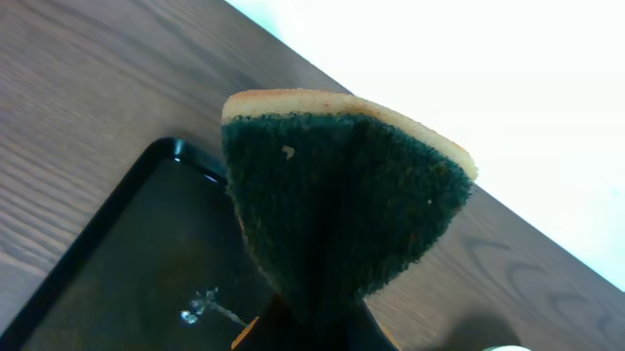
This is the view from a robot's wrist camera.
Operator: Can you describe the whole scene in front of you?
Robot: A sponge with a dark green scouring side and a pale yellowish edge is close to the camera, pinched in at the bottom of the view. Behind it are a black tray and a wood-grain surface. A bright white area fills the upper right, and part of something white shows at the bottom edge.
Operator: Give the depth of the sponge seen at (341, 195) relative to the camera. Use centimeters. No need to be exact. Digits only.
Robot: 7
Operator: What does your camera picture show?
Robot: It shows a green and pale yellow sponge held up close above a wood-grain surface with a black tray on it.
Operator: What is the Euclidean distance between point (28, 114) and the sponge seen at (341, 195) (centimeters)? No need to be exact. Digits only.
Robot: 34
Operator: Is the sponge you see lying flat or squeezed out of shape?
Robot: Squeezed out of shape
